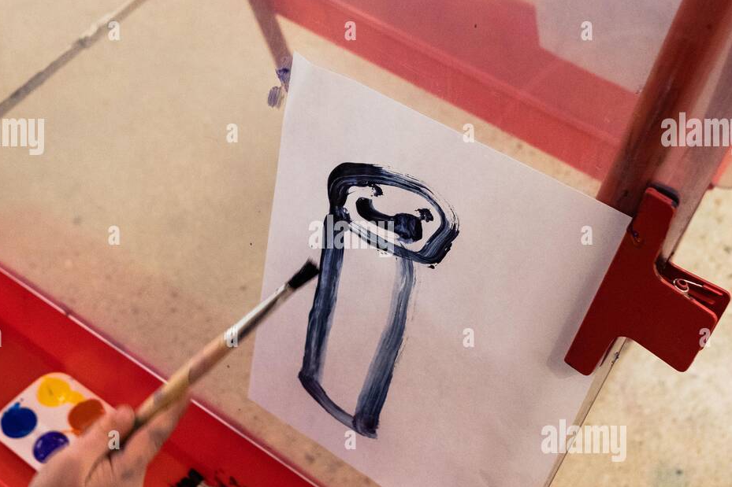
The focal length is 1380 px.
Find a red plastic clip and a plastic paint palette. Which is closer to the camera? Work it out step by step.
Red plastic clip: at (648, 298), depth: about 73.6 cm
Plastic paint palette: at (47, 417), depth: about 105.3 cm
Depths: 73.6 < 105.3
Closer to the camera: red plastic clip
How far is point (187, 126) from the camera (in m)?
0.90
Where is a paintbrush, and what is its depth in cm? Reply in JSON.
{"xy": [218, 348], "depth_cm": 85.2}
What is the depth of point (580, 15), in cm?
74.7
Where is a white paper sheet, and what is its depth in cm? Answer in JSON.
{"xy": [451, 308], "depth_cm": 83.3}
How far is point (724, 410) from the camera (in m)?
1.42
